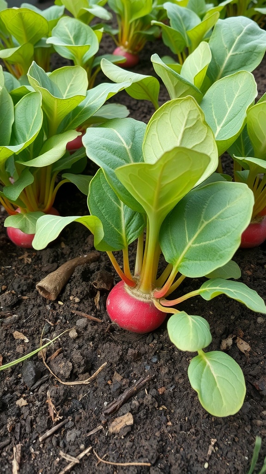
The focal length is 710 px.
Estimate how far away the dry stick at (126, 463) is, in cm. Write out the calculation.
Endpoints: (93, 452), (150, 466)
Physical size ~ 3.5 cm
Size in pixels = sqrt((150 - 93)**2 + (466 - 452)**2) = 59 px
Distance from the camera = focal length * physical size / size in pixels = 710 * 3.5 / 59 = 42.1 cm
